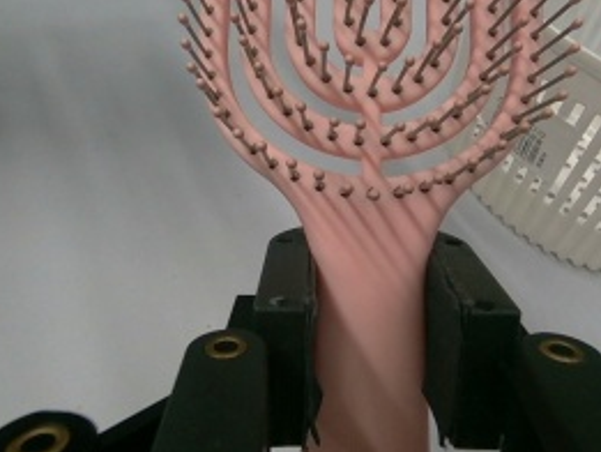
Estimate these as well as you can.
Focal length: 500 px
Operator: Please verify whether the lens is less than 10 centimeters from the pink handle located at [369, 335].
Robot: Yep
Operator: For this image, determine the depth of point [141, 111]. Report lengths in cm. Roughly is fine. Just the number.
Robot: 30
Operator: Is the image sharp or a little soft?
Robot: A little soft
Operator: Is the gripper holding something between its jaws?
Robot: Yes, it is
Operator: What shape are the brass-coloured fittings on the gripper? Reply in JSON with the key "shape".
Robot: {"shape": "ring"}
